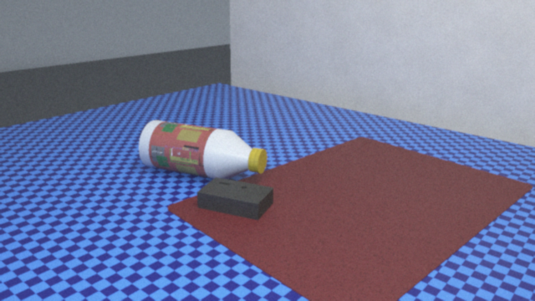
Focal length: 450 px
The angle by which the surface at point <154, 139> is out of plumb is 34 deg.
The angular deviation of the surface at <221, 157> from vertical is 14 deg.
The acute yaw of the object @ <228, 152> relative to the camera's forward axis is 68 deg.
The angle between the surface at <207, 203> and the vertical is 0 deg.
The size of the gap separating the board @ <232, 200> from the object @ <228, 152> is 1.3 centimetres.
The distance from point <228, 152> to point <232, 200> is 7.9 centimetres.
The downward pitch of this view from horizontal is 20 deg.
